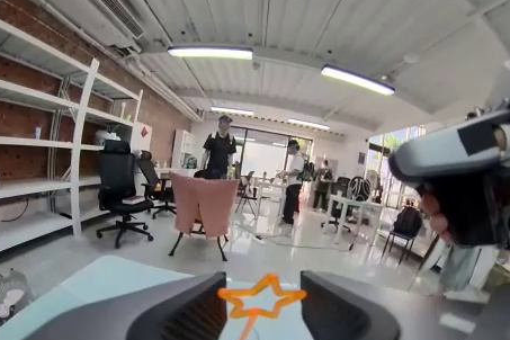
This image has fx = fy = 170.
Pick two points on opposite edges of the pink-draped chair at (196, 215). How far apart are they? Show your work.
Physical size ≈ 51.9 cm
Endpoints: (176, 214), (230, 219)
Apparent size = sqrt((230 - 176)^2 + (219 - 214)^2) = 54 px
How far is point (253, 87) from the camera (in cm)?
347.9
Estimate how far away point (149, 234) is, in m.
1.70
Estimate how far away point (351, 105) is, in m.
3.36
